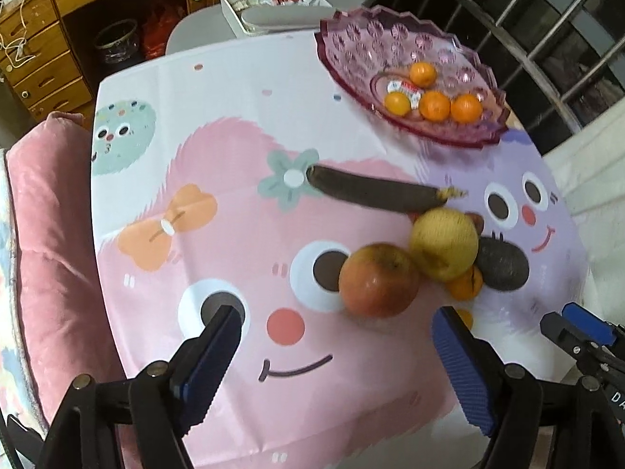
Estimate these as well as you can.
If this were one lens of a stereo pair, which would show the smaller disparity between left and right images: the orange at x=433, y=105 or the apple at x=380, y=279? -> The orange.
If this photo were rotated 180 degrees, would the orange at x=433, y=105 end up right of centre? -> No.
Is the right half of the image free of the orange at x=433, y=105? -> No.
